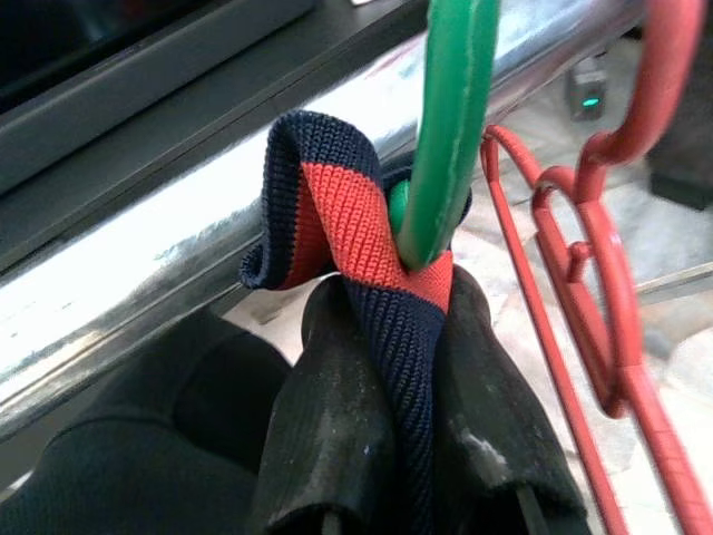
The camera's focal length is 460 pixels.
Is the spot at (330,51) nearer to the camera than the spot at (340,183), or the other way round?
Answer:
the spot at (340,183)
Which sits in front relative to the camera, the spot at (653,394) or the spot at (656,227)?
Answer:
the spot at (653,394)
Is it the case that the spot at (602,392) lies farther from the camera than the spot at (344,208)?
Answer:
yes
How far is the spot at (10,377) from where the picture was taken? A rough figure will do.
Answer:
10 cm
